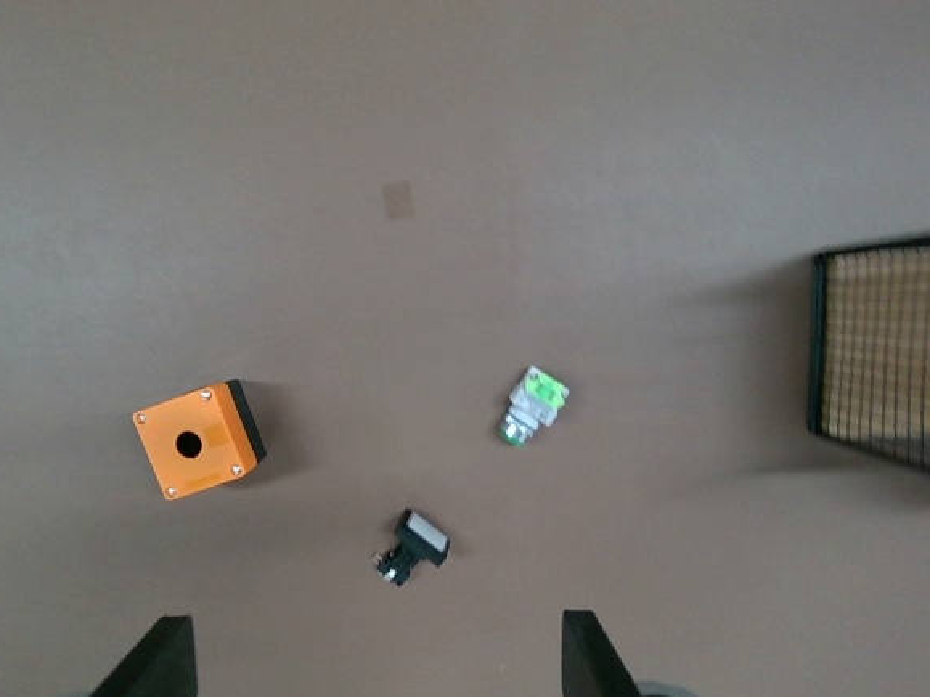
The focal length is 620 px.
Hey, how wide's the orange box in mm? Number only.
90

Distance of the orange box from the lens in mm? Number only.
493

